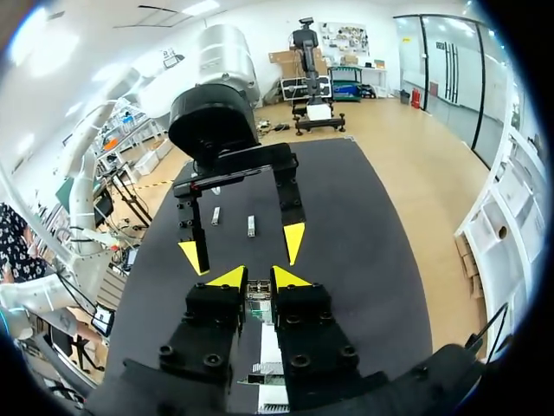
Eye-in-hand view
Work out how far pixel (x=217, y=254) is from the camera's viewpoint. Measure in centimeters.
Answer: Pixel (x=217, y=254) is at a depth of 37.4 cm.
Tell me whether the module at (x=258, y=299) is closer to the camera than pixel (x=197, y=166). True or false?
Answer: true
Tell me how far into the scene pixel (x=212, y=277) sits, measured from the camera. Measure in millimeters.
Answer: From the viewpoint of this photo, pixel (x=212, y=277) is 335 mm away.
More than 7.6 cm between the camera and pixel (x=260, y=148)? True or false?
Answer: true
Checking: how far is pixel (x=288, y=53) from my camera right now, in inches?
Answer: The depth of pixel (x=288, y=53) is 89.3 in.
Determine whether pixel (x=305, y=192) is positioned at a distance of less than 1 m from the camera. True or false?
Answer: true
